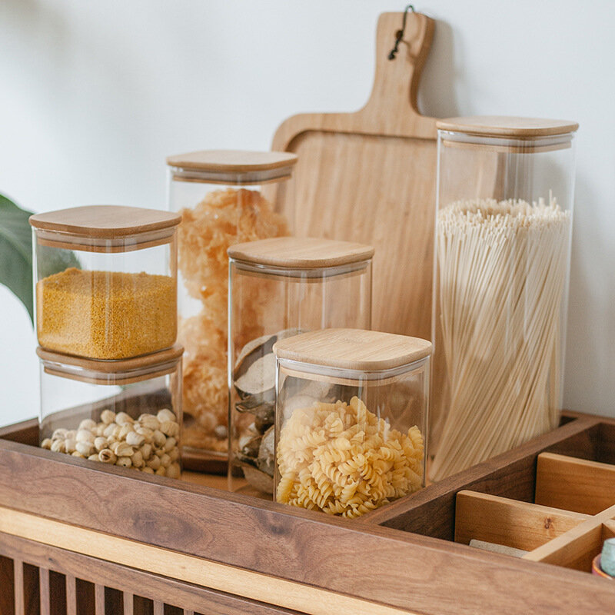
Input: What's the grasp width for the glass storage jar near (500, 286)? Answer in a sentence.
Output: The width of the glass storage jar near (500, 286) is 98 millimeters.
Input: Measure longest side of the glass storage jar near (500, 286). Answer in a sentence.
Output: The length of the glass storage jar near (500, 286) is about 256 millimeters.
Input: From the image, estimate how long the bamboo lid near (352, 349) really is. Answer in a sentence.
Output: End to end, the bamboo lid near (352, 349) spans about 108 millimeters.
Input: Checking: how far is the glass storage jar near (500, 286) from the bamboo lid near (352, 349)? Answer in a sentence.
Output: The glass storage jar near (500, 286) and the bamboo lid near (352, 349) are 144 millimeters apart.
